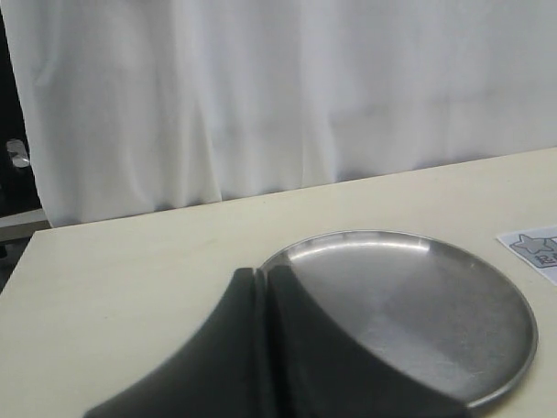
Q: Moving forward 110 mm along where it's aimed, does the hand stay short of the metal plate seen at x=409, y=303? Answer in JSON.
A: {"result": true}
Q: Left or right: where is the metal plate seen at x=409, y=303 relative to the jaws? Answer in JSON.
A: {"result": "right"}
